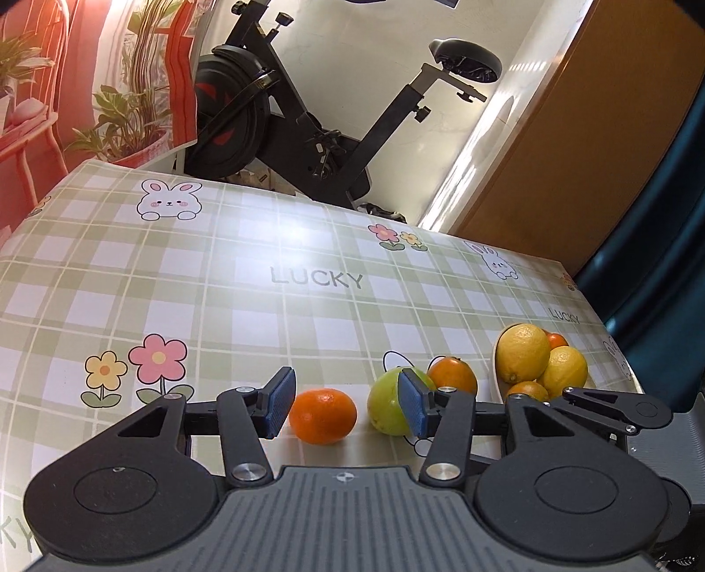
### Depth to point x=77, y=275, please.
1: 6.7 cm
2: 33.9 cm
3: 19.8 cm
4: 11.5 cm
3

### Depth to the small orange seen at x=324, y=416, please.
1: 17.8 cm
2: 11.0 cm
1

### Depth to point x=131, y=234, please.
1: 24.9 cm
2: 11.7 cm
1

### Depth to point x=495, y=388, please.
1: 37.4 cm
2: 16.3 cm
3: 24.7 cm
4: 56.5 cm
3

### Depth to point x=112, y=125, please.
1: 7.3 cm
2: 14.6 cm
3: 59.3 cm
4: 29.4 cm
3

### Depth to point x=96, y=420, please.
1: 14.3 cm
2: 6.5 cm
1

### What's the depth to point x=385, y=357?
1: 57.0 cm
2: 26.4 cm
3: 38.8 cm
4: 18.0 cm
2

